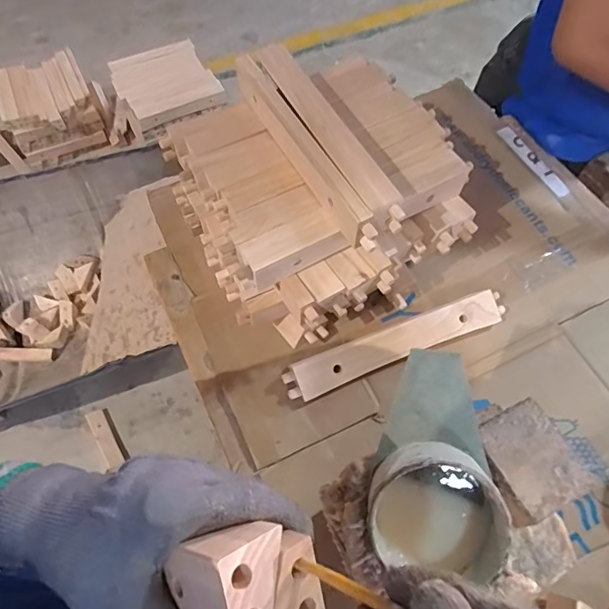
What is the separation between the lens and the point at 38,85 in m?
1.460

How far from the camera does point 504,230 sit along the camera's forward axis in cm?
62.6

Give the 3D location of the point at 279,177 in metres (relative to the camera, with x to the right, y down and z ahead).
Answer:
(-0.025, -0.131, 0.482)

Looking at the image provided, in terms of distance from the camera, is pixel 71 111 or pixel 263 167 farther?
pixel 71 111

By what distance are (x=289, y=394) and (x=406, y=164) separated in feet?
0.897

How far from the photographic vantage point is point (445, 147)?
496 mm

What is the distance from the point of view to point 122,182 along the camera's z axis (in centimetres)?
126.4

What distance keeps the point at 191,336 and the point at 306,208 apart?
0.213 m

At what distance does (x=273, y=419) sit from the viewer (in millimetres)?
507

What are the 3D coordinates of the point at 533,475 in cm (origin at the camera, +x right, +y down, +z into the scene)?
(15.3, 11.4, 31.2)

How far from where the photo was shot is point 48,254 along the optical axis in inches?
51.10

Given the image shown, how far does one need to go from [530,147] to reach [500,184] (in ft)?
0.325

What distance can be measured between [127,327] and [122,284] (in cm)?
11.3

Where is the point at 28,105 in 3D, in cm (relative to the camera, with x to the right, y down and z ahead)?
(-87.7, -63.3, 149.0)

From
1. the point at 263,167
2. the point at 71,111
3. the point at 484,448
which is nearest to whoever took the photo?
the point at 484,448

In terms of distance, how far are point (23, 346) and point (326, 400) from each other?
1012mm

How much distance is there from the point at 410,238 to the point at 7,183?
44.53 inches

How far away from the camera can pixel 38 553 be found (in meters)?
0.220

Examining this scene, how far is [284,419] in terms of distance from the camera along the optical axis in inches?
19.99

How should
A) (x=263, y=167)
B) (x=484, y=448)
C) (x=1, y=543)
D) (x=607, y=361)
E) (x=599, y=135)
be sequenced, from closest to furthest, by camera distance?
(x=1, y=543) → (x=484, y=448) → (x=263, y=167) → (x=607, y=361) → (x=599, y=135)

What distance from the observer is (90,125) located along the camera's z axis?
146.6 cm

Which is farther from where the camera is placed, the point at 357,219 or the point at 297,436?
the point at 297,436

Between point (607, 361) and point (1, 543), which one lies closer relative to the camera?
point (1, 543)
